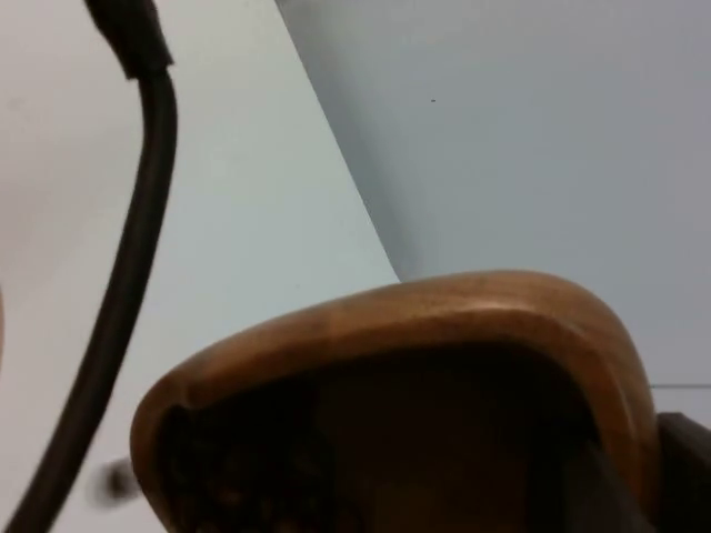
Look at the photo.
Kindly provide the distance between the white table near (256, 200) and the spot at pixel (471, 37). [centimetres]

18.6 centimetres

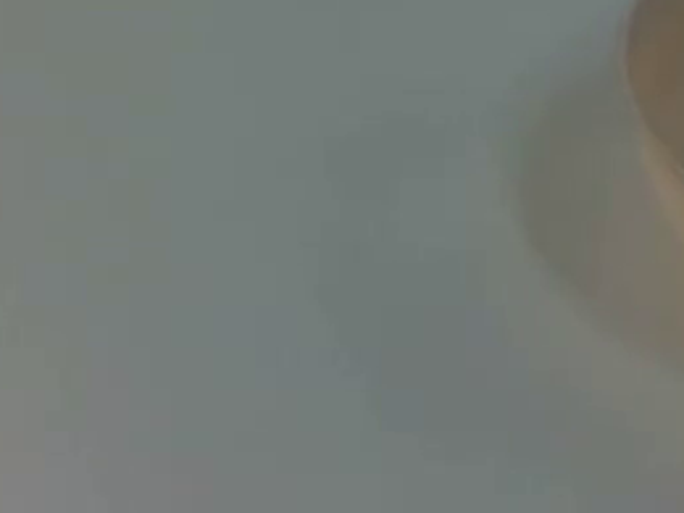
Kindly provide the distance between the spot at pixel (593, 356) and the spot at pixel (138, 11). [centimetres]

21.3 centimetres

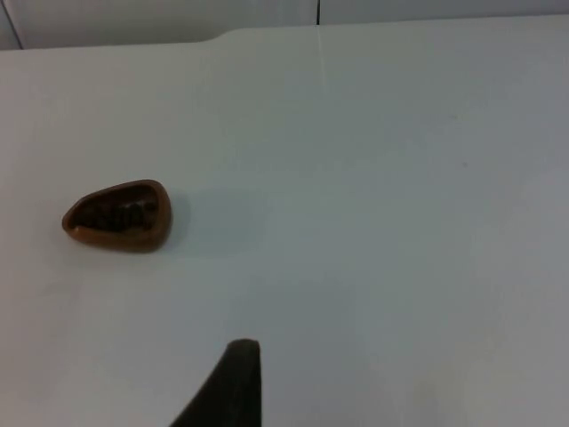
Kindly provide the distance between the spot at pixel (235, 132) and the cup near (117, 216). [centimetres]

16.2 centimetres

